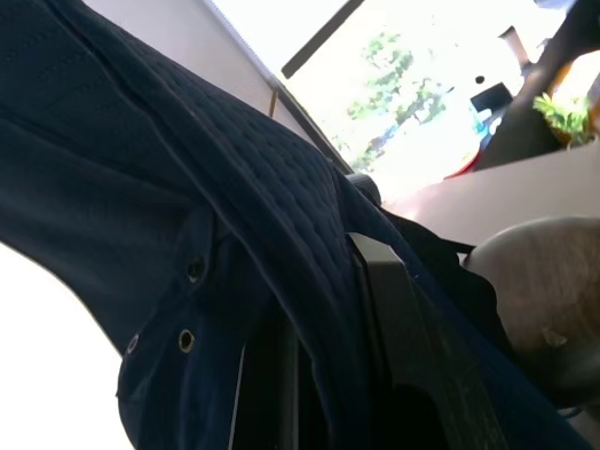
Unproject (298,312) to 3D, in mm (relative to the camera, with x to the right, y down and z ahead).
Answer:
(0, 12, 64)

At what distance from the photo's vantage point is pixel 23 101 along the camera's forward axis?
4.39 inches

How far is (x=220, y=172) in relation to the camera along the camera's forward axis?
67 millimetres

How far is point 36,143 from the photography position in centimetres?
11.8

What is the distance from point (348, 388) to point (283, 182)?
3.6 cm

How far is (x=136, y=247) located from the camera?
0.435 ft

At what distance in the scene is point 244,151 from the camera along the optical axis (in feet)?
0.256

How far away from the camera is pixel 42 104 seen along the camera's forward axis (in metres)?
0.111

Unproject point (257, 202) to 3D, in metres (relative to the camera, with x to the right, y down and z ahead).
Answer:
(-0.006, -0.003, 0.067)

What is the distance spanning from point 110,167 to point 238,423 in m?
0.087

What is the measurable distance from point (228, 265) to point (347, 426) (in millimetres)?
55

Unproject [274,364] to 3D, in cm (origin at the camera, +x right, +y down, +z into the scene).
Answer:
(-0.4, 2.0, 6.6)

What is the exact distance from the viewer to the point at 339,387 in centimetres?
6.3

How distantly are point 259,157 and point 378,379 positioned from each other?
4.2 cm

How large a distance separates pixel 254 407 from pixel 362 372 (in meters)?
0.016

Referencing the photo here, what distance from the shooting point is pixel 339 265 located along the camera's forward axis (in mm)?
76

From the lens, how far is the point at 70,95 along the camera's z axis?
0.108 m
